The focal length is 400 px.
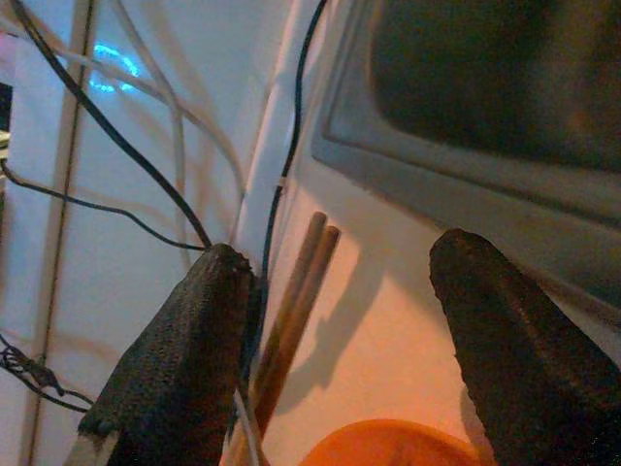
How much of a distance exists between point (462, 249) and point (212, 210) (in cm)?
32.4

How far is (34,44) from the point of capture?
27.7 centimetres

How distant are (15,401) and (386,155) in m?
0.415

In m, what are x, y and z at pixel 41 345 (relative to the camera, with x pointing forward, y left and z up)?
(0.375, 0.261, -0.101)

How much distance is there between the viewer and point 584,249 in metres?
0.101

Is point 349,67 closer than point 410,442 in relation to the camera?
No

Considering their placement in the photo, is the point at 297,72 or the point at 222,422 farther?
the point at 297,72

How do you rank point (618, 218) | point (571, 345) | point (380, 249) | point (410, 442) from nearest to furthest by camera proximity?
point (571, 345), point (618, 218), point (410, 442), point (380, 249)

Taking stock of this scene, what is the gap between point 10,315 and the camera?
0.357 metres

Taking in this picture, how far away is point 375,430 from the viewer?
0.514ft

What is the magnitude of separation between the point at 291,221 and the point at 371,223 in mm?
151

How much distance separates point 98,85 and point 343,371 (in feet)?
0.965

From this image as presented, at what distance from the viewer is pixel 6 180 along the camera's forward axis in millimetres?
317

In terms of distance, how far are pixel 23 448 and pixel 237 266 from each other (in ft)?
1.480

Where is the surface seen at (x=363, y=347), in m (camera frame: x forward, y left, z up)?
(0.213, -0.028, -0.058)

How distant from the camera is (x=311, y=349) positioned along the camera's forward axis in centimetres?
27.9

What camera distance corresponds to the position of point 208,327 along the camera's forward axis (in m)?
0.072

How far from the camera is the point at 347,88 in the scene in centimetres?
30.0

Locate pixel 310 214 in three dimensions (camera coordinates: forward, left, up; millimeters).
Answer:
(331, 2, 21)

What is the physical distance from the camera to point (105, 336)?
400 millimetres

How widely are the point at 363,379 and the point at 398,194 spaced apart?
9.9 cm

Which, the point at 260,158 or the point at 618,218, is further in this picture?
the point at 260,158

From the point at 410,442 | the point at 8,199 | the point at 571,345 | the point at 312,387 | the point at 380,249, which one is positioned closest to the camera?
the point at 571,345
